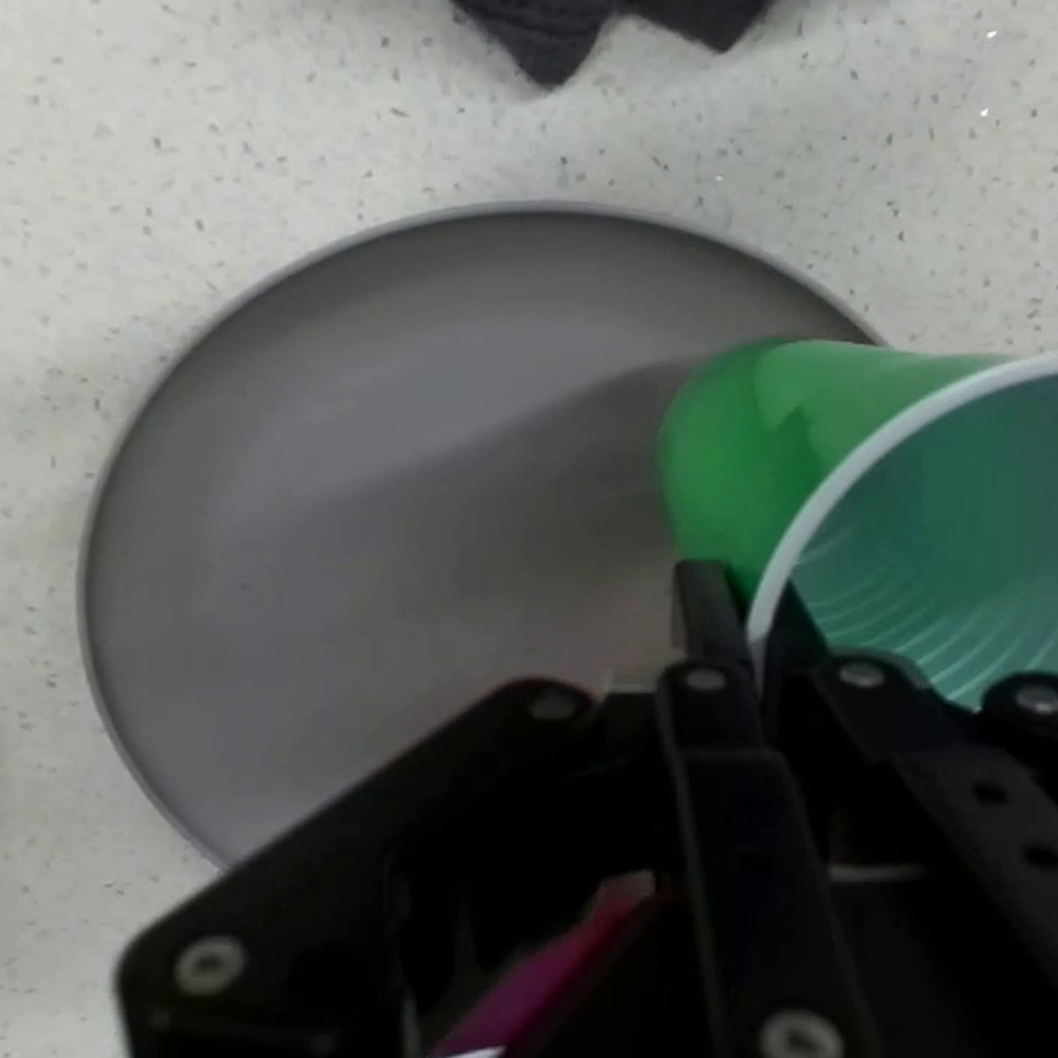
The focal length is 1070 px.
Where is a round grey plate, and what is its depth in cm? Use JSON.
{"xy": [376, 538], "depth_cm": 31.7}
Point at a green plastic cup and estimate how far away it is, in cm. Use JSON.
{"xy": [1042, 512], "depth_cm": 20.6}
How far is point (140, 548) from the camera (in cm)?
30.8
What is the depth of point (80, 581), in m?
0.300
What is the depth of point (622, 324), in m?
0.291
